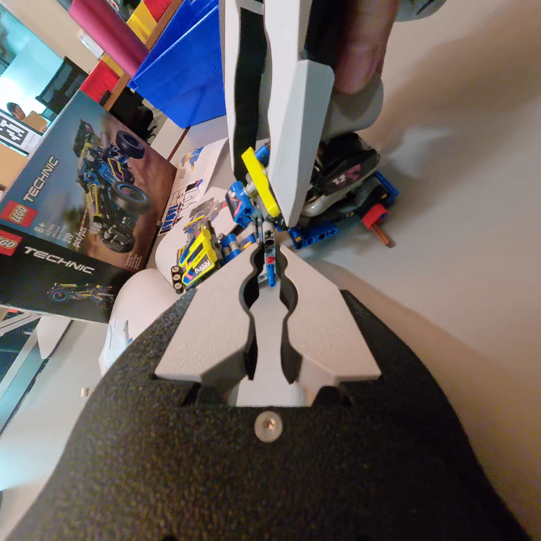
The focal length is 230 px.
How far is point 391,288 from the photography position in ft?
0.44

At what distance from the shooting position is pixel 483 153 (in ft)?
0.44

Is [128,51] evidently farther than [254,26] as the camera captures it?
Yes

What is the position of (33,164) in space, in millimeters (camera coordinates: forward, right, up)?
(234, -244, 109)

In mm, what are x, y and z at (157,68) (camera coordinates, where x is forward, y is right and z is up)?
(328, -163, 291)

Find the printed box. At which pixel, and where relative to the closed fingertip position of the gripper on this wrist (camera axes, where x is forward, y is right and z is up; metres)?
(73,210), offset (0.102, -0.221, 0.052)

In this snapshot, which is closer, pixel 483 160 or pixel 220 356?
pixel 220 356

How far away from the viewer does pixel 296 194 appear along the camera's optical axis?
0.11 m

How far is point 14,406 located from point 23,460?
141 mm

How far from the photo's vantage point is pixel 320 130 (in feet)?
0.31

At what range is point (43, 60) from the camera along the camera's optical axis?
439.5 cm

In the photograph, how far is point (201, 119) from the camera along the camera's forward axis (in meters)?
0.41

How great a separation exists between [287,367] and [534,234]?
13.3 centimetres

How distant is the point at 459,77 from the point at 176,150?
43.1cm

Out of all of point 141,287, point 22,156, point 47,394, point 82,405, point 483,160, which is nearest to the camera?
point 483,160

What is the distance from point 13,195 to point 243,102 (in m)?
0.25

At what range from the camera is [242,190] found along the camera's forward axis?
14.3 centimetres

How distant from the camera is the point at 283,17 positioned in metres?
0.08
